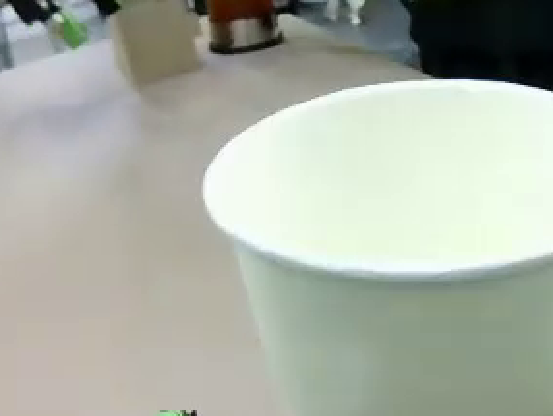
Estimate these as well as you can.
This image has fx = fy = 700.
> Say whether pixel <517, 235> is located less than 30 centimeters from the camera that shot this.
Yes.
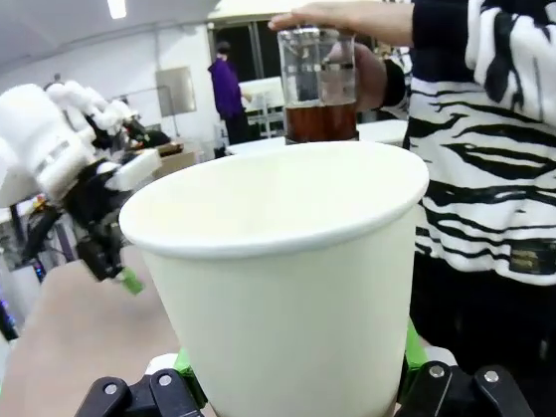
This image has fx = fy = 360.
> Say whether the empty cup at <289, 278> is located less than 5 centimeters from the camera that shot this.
No.
